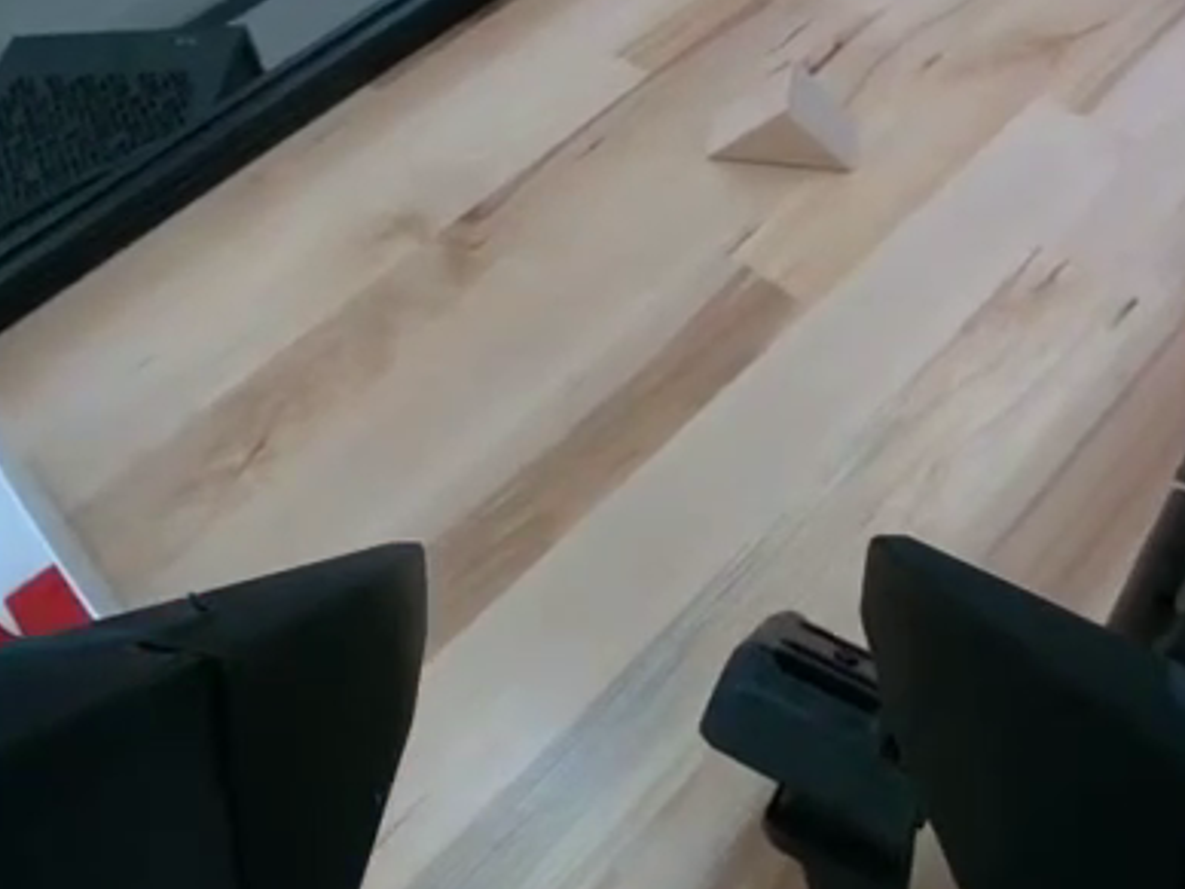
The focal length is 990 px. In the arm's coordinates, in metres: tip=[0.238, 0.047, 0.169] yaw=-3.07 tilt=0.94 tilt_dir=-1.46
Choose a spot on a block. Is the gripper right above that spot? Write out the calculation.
Block: at (789, 126)
Spot straight below the gripper: (634, 873)
Offset right in the picture ≈ 0.072 m
Offset up in the picture ≈ 0.258 m
Picture right, in the arm's axes = (cos(yaw), sin(yaw)) = (cos(-3.07), sin(-3.07)) = (-0.997, -0.072)
Picture up, in the arm's axes = (-sin(yaw), cos(yaw)) = (0.072, -0.997)
Move = offset right × picture right + offset up × picture up = 0.072 × (-0.997, -0.072) + 0.258 × (0.072, -0.997) = (-0.053, -0.262) m
New position = tip + move = (0.238, 0.047) + (-0.053, -0.262) = (0.185, -0.215) m
Length of the move = √((-0.053)² + (-0.262)²) = 0.267 m
Lined up (within 0.02 m)? 0.267 ≥ 0.02, so no
